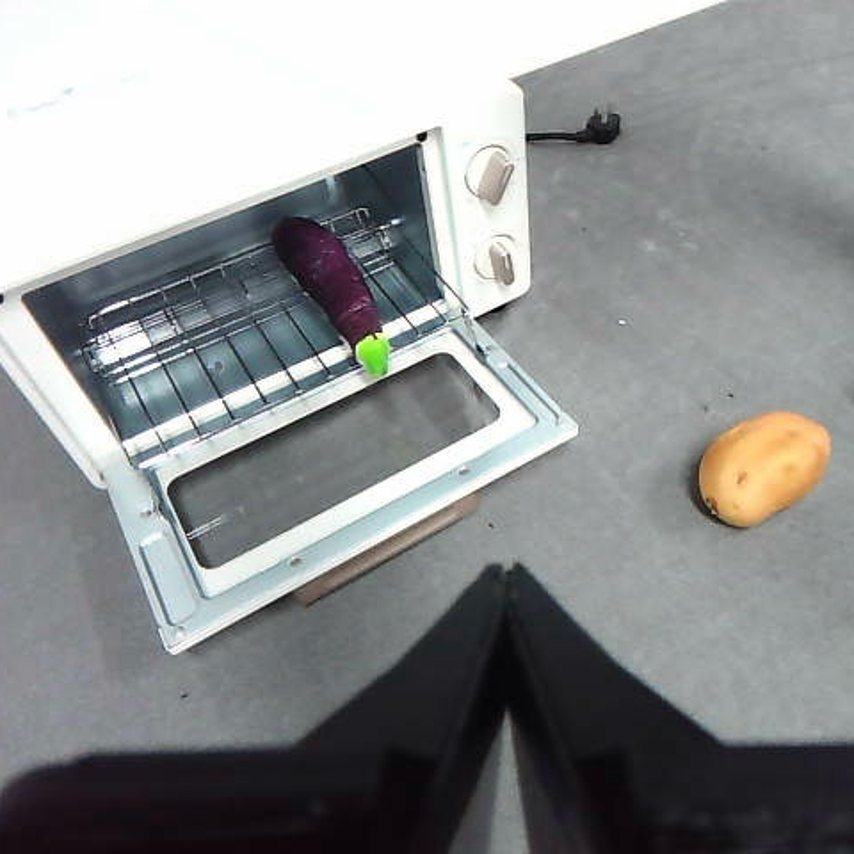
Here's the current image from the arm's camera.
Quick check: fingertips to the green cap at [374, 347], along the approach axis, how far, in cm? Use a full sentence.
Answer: Along the gripper's pointing direction, the green cap at [374, 347] lies ahead of the fingertips by 41.3 cm.
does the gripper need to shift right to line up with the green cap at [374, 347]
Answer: no
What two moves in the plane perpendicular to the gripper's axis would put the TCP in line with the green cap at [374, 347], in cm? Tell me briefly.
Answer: Shift 8.7 cm left and 6.6 cm down.
